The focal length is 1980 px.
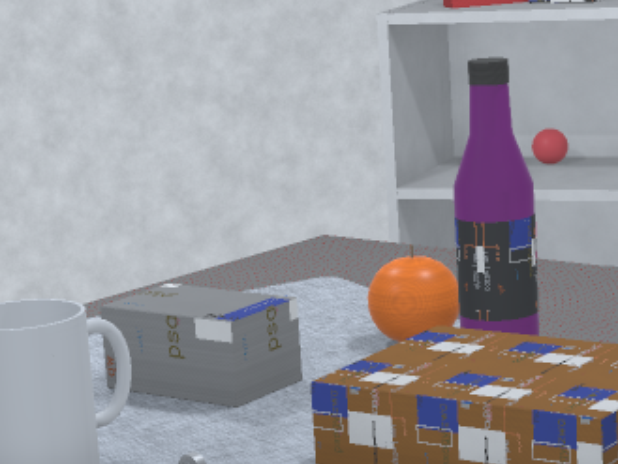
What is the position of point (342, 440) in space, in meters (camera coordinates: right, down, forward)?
(0.022, 0.134, 1.270)

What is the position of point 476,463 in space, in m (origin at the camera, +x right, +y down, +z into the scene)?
(0.103, 0.142, 1.214)

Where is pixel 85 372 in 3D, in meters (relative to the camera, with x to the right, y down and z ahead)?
(-0.145, 0.091, 1.282)

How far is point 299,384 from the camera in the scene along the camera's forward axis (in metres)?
1.483

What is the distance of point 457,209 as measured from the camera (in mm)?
1475

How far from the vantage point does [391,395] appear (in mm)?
1241

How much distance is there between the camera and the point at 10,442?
4.135 ft

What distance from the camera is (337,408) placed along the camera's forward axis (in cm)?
126.8

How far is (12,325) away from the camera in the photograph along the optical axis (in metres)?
1.327

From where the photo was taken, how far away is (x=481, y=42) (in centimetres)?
261.3

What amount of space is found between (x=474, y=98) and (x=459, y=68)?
118.1 centimetres

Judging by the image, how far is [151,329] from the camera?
1466 millimetres

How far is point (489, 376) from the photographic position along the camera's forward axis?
1260mm

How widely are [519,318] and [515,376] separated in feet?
0.723
